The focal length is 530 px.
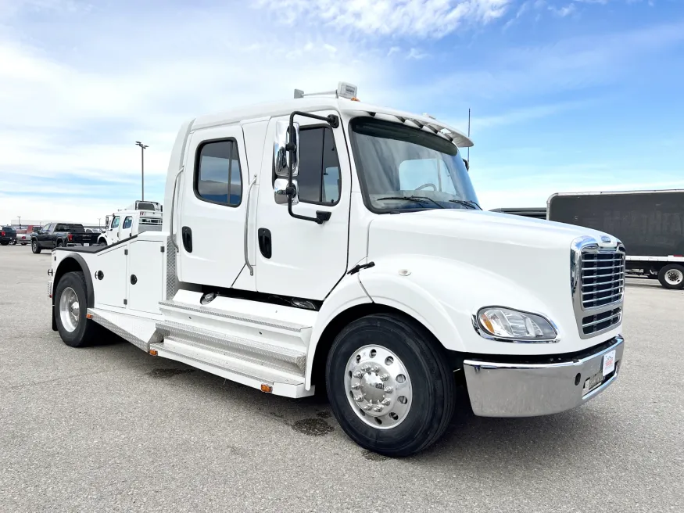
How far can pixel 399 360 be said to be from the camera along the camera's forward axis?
3320mm

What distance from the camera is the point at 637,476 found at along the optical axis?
3268mm

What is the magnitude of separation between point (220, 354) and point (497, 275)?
2.47m

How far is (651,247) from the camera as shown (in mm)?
17266

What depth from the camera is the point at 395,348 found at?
331cm

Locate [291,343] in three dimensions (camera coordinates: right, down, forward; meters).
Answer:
(-0.39, 0.66, 4.00)

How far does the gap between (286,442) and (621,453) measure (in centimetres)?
230

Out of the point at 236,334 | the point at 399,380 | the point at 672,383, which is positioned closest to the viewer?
the point at 399,380

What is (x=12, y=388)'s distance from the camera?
4.79 metres

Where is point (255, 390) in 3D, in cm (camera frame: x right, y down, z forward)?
(-80, 123, 484)

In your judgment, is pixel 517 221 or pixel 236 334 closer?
pixel 517 221

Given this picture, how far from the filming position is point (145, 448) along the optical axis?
351 centimetres

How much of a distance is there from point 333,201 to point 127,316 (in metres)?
2.97

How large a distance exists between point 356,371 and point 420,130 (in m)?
2.05

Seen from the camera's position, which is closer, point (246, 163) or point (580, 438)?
point (580, 438)

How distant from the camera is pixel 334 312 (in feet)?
11.9

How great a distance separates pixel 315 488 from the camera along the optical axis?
3.02 metres

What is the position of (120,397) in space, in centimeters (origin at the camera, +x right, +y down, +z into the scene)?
(-192, 123, 458)

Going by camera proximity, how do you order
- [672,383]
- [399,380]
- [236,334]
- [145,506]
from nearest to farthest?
[145,506] < [399,380] < [236,334] < [672,383]

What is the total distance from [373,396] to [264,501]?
0.94 metres

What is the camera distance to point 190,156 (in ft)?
16.7

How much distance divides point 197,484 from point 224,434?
747 millimetres

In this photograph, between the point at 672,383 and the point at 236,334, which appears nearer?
the point at 236,334
